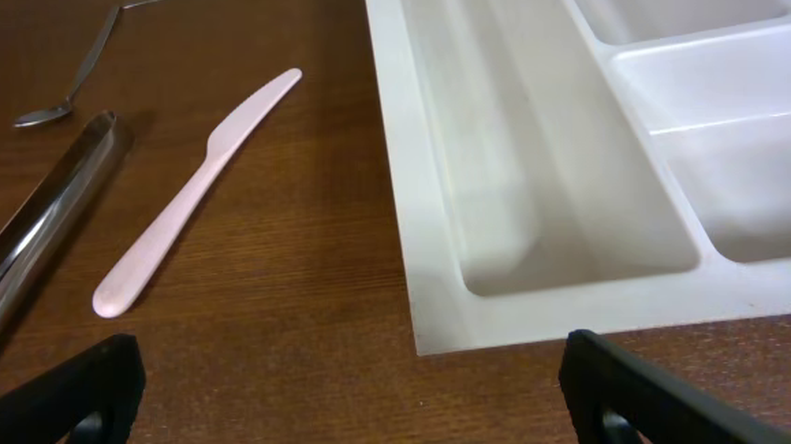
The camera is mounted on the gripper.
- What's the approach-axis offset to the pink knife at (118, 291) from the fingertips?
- 10.2 cm
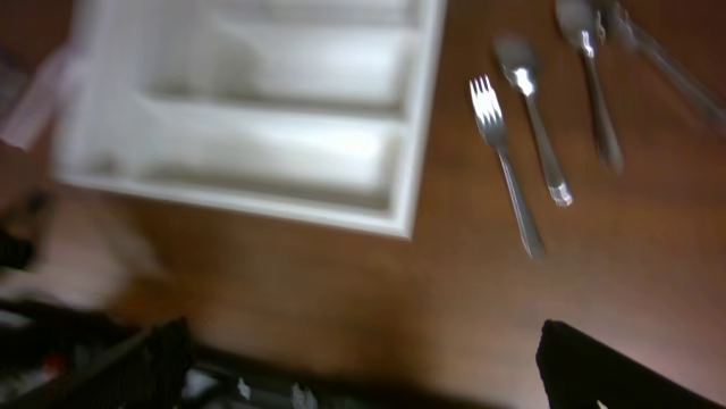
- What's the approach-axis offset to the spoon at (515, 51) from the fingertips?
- 36.9 cm
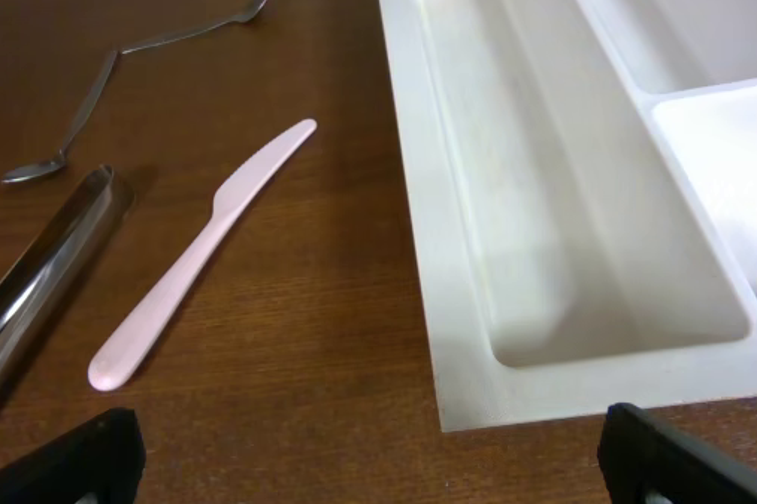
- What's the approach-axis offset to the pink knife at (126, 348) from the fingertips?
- 10.8 cm
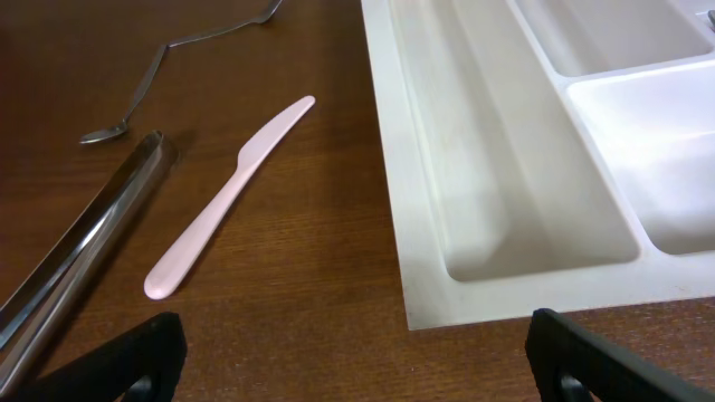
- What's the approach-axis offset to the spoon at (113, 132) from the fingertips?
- 22.0 cm
